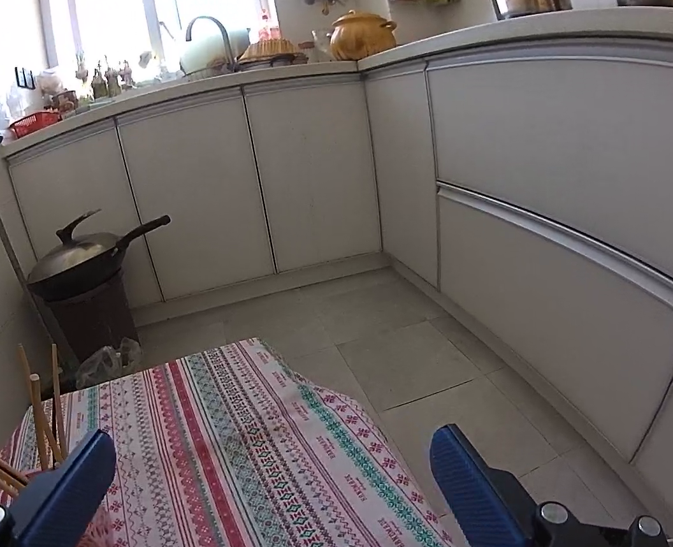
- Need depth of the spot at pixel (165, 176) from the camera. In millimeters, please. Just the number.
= 1119
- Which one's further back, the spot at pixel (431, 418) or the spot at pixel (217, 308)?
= spot at pixel (217, 308)
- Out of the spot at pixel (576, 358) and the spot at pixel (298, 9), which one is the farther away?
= spot at pixel (298, 9)
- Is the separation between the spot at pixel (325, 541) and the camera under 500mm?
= Yep.
